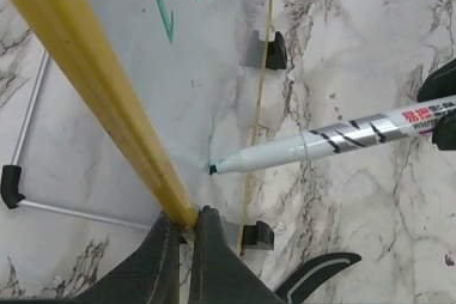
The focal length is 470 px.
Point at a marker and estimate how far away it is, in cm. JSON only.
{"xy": [414, 120], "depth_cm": 14.7}
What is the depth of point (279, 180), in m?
0.339
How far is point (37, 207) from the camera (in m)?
0.289
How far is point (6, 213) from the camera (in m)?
0.283
